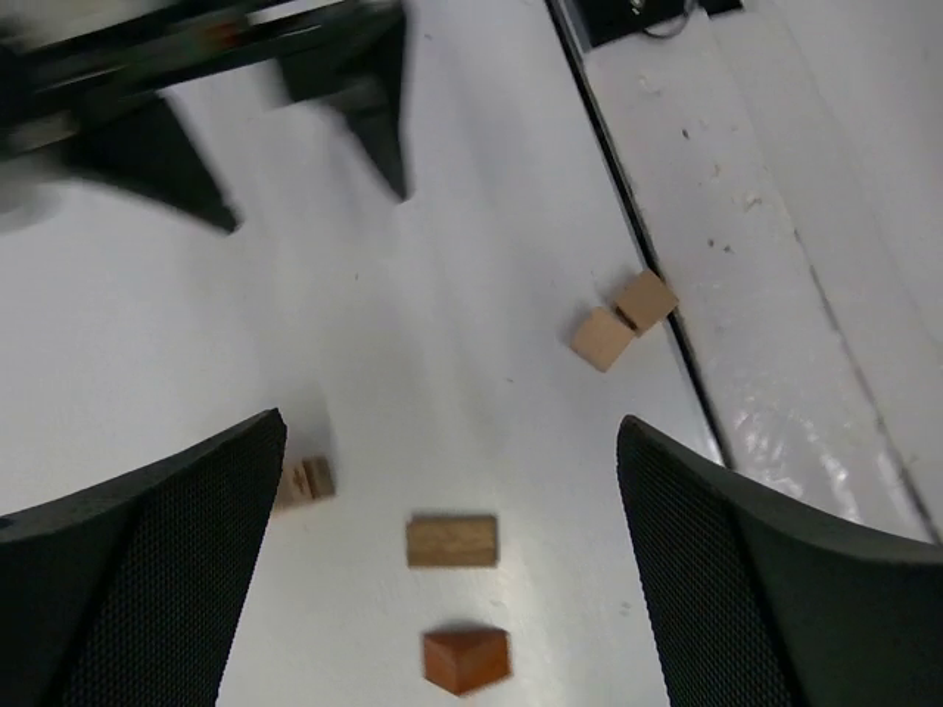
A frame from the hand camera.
> If the reddish-brown block at [467, 657] were spun around to face directly toward the small tan block at [307, 480], which side of the picture would it be facing, left or right?
left
> If the wrist rolled 180 degrees so the camera is upside down, would the small tan block at [307, 480] show up to the left or right of the tan cuboid at [453, 541]?
right
